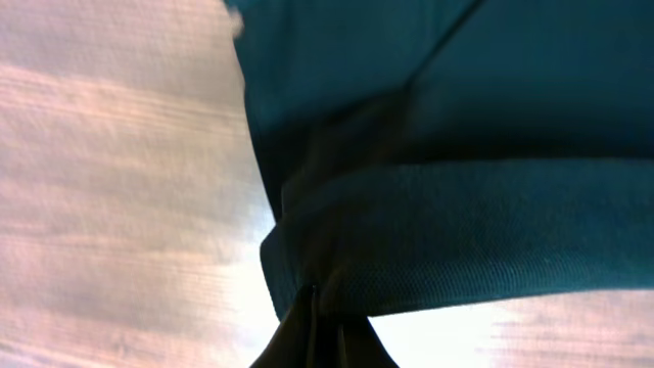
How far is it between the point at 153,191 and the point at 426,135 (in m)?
0.265

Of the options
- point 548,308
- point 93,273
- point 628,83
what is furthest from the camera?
point 93,273

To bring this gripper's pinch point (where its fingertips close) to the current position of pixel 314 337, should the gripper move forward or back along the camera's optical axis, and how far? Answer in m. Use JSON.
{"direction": "back", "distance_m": 0.026}

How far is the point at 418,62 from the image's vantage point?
0.885 ft

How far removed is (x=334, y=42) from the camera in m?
0.268

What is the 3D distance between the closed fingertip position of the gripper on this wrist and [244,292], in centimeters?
29.7

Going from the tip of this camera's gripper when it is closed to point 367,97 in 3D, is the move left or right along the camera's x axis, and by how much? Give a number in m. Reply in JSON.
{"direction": "right", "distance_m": 0.034}

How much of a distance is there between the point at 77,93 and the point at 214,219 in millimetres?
167

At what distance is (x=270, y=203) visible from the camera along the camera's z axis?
0.318 meters

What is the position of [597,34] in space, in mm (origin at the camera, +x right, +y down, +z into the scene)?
(203, -114, 248)

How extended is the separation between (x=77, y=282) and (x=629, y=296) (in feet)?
1.955

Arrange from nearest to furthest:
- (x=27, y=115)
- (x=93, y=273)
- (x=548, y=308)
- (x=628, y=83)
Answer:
(x=628, y=83) < (x=27, y=115) < (x=548, y=308) < (x=93, y=273)

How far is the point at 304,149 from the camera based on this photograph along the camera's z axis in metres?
0.296

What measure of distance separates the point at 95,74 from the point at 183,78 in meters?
0.081

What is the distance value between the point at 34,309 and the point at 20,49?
30.3 cm

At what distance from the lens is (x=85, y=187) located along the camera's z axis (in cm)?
33.3

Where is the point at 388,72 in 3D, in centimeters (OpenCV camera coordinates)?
(5.0, -9.3, 27.4)

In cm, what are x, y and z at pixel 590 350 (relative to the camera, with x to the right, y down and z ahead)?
(28.6, 18.0, 35.9)

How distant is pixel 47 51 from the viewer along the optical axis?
288mm

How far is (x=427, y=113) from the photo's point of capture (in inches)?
10.69

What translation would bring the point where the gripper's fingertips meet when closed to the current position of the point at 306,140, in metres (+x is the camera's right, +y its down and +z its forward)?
(-0.019, -0.073, 0.200)

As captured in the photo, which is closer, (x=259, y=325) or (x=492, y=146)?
(x=492, y=146)

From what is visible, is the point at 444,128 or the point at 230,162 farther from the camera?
the point at 230,162

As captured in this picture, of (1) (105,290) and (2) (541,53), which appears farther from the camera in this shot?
(1) (105,290)

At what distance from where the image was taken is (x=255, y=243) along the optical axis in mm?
341

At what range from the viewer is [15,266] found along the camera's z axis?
377mm

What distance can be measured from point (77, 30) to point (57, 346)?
0.386m
